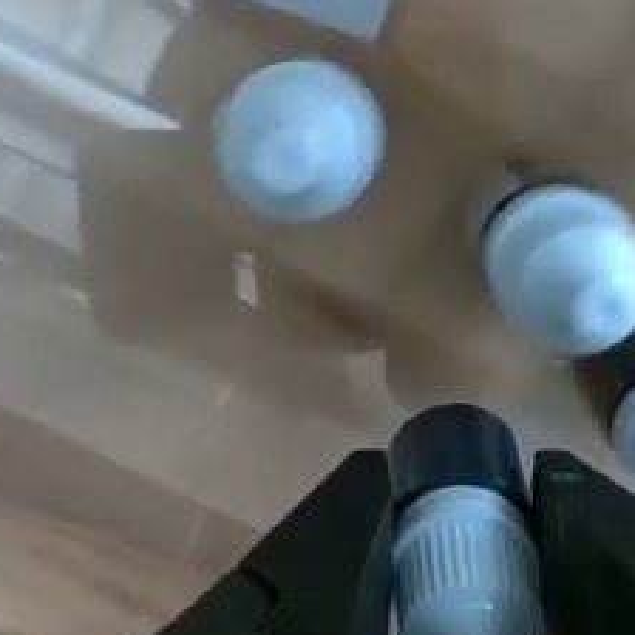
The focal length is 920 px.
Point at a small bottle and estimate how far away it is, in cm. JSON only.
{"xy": [565, 253], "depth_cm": 9.7}
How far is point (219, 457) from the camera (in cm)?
15.3
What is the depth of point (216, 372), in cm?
14.9
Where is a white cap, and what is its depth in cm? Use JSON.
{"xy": [299, 123], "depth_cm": 9.4}
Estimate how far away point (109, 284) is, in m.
0.14
